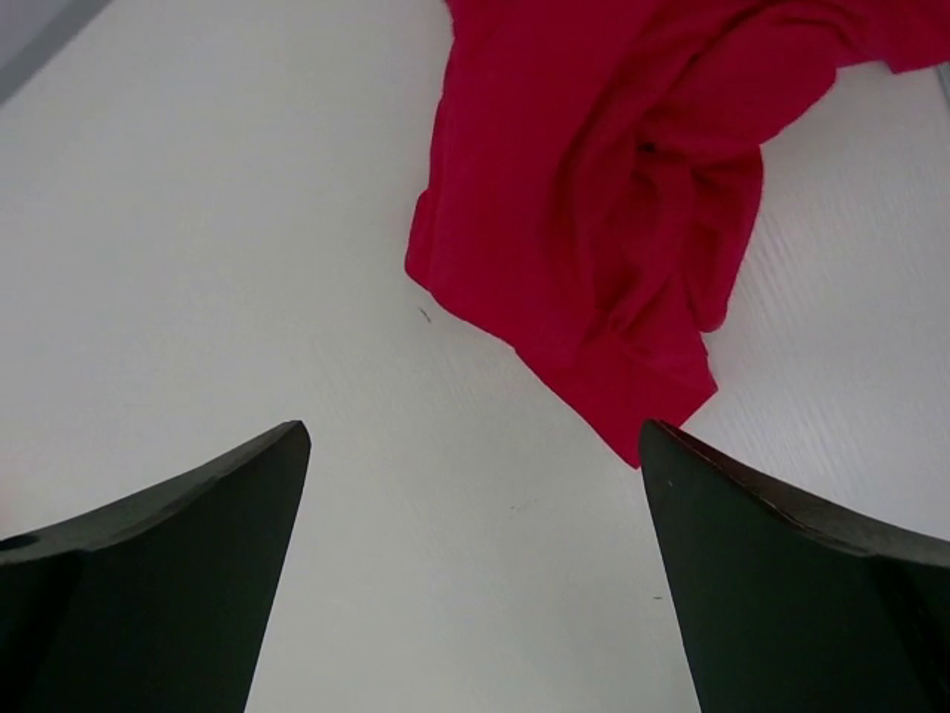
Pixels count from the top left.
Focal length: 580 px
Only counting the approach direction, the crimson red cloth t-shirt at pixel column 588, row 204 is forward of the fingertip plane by 16 cm.
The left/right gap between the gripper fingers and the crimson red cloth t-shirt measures 6 cm to the right.
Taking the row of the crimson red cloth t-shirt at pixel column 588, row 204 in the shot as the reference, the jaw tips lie below it.
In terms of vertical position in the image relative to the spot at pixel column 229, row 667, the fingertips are further up.
